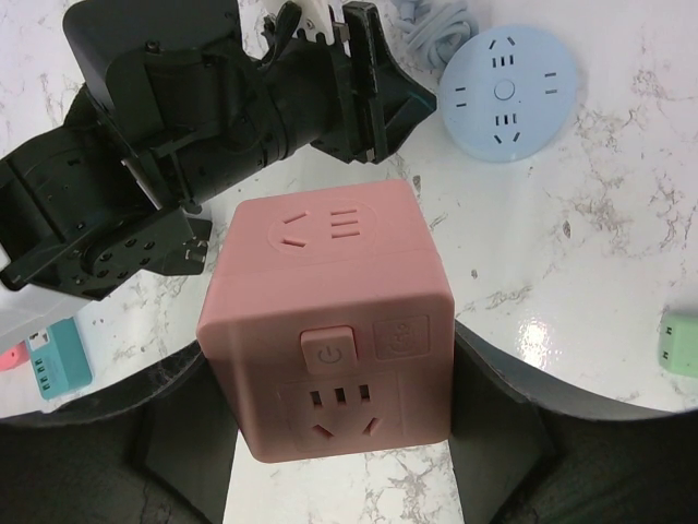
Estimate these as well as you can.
Give me the depth of the pink cube socket @ (325, 332). (in centimeters) Answer in a sentence.
It's about 10 cm away.
What's the actual width across the pink cube socket @ (325, 332) in centimeters? Answer in a sentence.
My estimate is 6 cm.
